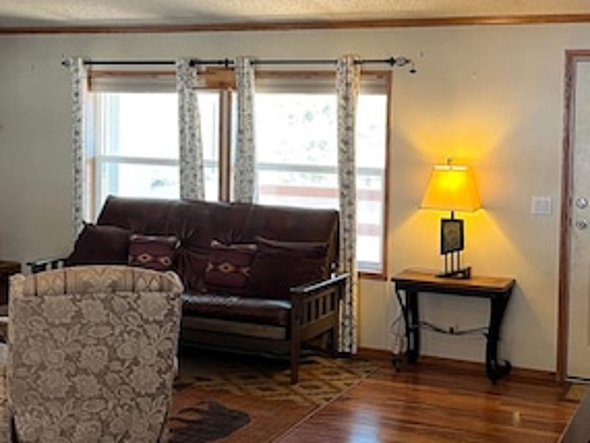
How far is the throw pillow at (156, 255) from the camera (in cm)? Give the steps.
Edge pixels: (128, 253), (176, 253)
Actual size ~ 33.2 cm
Size in the image = 176 - 128 = 48 px
Focal length ~ 990 px
Depth = focal length * actual size / size in the image = 990 * 33.2 / 48 = 684.8 cm
